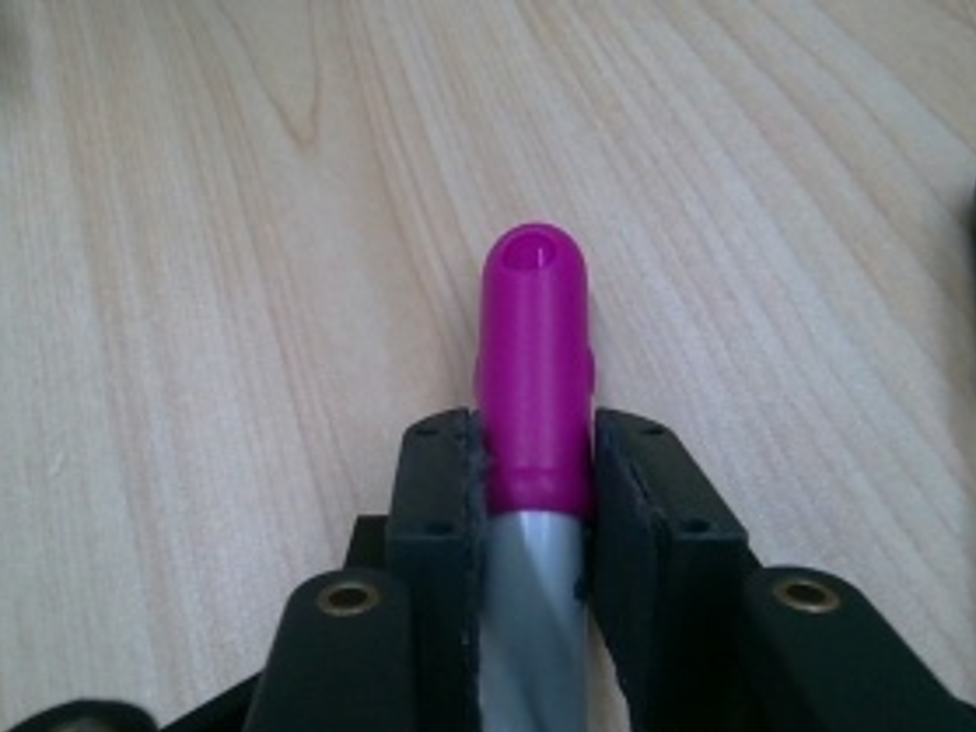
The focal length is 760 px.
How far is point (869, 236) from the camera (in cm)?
13.2
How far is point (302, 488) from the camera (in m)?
0.12
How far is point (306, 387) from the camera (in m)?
0.12
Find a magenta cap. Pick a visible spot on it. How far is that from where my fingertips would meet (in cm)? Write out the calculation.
Where the fingertips would meet: pixel (531, 464), depth ≈ 11.2 cm
Magenta cap: pixel (536, 366), depth ≈ 9.3 cm
Ahead = object depth − fingertip depth = 9.3 − 11.2 = -1.9 cm
Right of the fingertips ≈ -0.1 cm
Down from the fingertips ≈ -1.3 cm
Distance = √(ahead² + right² + down²) = √((-1.9)² + (-0.1)² + (-1.3)²) = 2.3 cm
